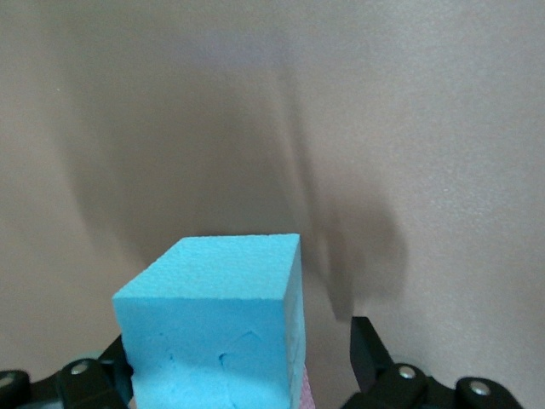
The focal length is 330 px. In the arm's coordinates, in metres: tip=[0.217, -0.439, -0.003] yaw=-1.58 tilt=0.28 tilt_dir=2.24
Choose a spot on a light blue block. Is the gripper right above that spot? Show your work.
Light blue block: pixel (210, 319)
Spot straight below the gripper: (258, 324)
Error right in the picture ≈ 0.003 m
Error up in the picture ≈ 0.042 m
Picture right, in the arm's axes = (cos(yaw), sin(yaw)) = (cos(-1.58), sin(-1.58)) = (-0.009, -1.000)
Picture up, in the arm's axes = (-sin(yaw), cos(yaw)) = (1.000, -0.009)
Move = error right × picture right + error up × picture up = 0.003 × (-0.009, -1.000) + 0.042 × (1.000, -0.009) = (0.042, -0.003) m
Goal = tip + move = (0.217, -0.439) + (0.042, -0.003) = (0.259, -0.442) m
Distance to move = √(0.042² + (-0.003)²) = 0.042 m
Lined up (within 0.02 m)? 0.042 ≥ 0.02, so no
